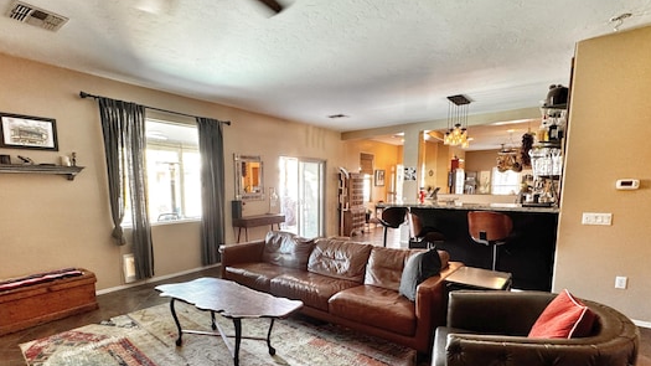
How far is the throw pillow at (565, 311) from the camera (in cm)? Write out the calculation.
Opposite edges: (535, 321), (595, 321)
Physical size ~ 29.7 cm
Size in the image = 595 - 535 = 60 px
Focal length ~ 320 px
Depth = focal length * physical size / size in the image = 320 * 29.7 / 60 = 158.4 cm
